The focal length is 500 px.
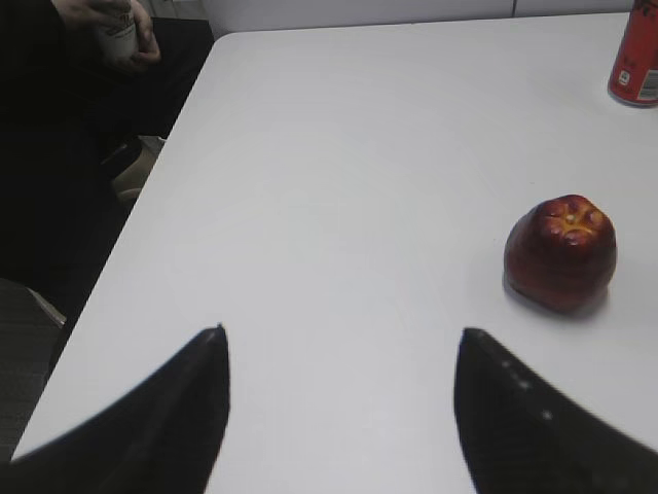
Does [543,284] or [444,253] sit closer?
[543,284]

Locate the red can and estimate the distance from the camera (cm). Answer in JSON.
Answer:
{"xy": [637, 57], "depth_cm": 47.6}

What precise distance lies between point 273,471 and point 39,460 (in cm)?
27.9

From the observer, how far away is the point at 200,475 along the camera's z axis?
100 millimetres

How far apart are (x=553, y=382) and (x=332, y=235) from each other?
20.5 cm

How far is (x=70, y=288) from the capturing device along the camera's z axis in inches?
26.53

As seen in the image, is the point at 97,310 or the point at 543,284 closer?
the point at 543,284

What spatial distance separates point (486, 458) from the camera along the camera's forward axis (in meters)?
0.100

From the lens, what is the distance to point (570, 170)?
0.464 m

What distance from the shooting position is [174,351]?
38.3 cm

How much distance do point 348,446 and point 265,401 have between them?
0.064 m

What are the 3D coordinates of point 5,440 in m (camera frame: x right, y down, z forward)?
(-0.721, 0.459, 1.120)

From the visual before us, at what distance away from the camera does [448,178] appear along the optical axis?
1.554 feet

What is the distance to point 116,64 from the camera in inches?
28.67

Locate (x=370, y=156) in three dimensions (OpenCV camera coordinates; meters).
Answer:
(0.039, -0.076, 0.504)

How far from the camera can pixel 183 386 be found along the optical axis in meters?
0.089

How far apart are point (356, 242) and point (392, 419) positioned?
154 millimetres

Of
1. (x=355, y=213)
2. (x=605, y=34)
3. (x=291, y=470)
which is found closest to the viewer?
(x=291, y=470)
